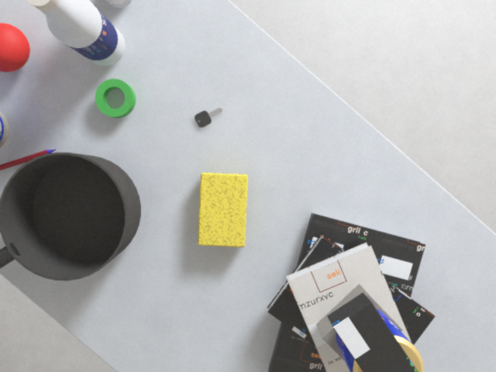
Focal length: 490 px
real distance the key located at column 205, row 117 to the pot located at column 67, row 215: 25.3 cm.
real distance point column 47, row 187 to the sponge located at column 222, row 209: 26.6 cm.
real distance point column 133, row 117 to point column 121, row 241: 19.6 cm.
